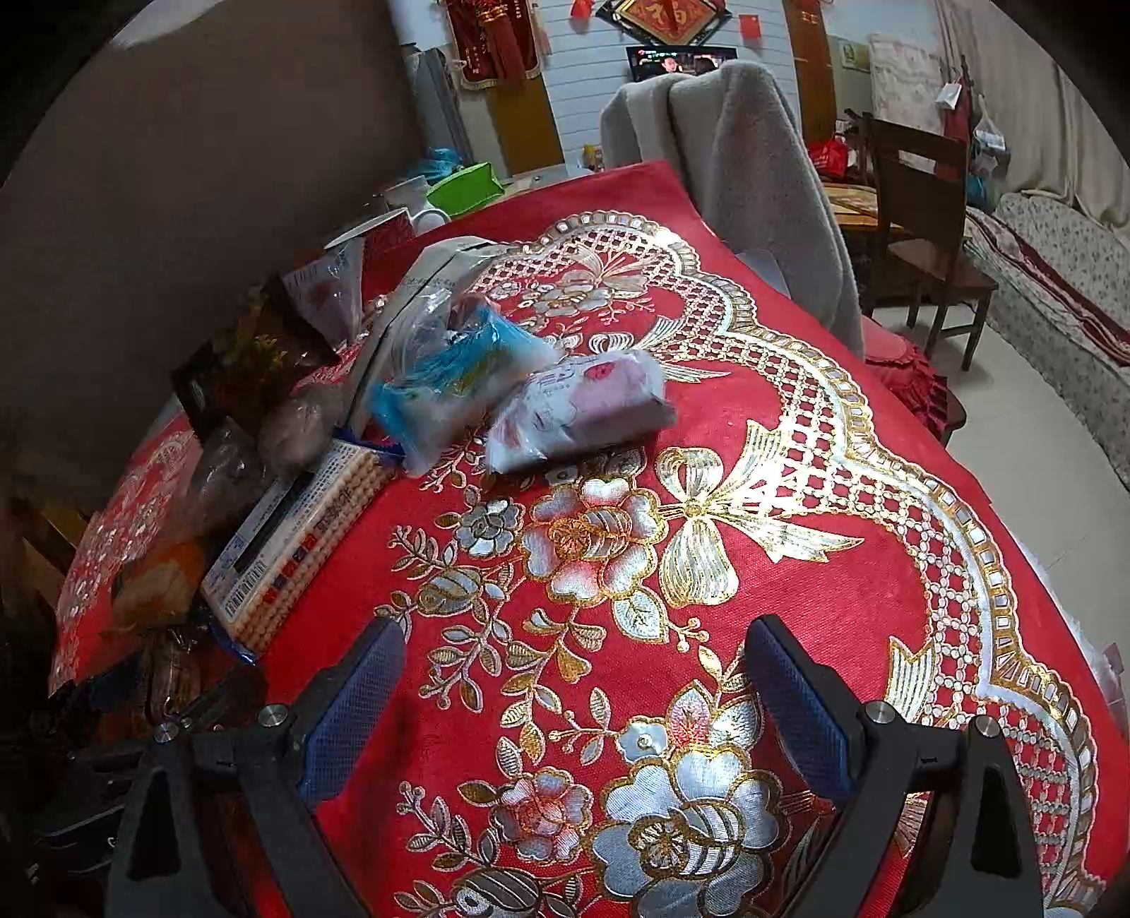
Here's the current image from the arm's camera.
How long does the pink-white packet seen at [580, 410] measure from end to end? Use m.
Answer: 0.08
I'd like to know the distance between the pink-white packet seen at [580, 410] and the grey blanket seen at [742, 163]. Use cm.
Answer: 30
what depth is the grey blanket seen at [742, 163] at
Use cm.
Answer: 26
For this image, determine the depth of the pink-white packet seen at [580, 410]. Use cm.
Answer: 16
